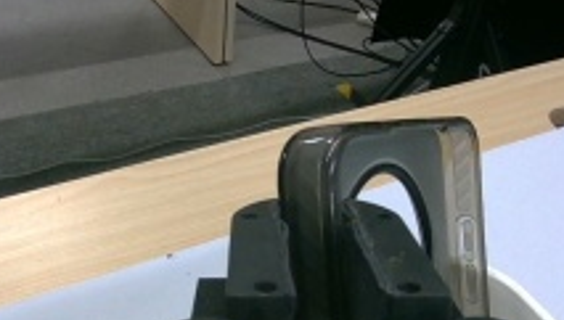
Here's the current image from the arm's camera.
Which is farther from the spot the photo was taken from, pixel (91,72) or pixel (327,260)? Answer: Pixel (91,72), by depth.
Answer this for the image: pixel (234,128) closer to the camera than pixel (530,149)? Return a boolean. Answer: false
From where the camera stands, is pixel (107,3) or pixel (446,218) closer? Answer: Pixel (446,218) is nearer the lens.
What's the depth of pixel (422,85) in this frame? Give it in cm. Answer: That's 155 centimeters.
